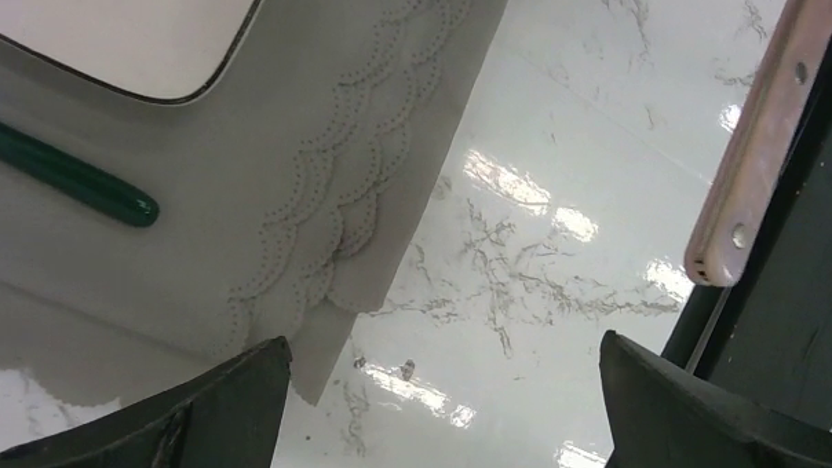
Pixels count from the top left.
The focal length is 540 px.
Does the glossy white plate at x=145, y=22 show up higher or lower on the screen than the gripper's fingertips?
higher
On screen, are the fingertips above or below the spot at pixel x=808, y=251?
below
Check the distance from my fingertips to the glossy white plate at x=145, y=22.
~173 mm
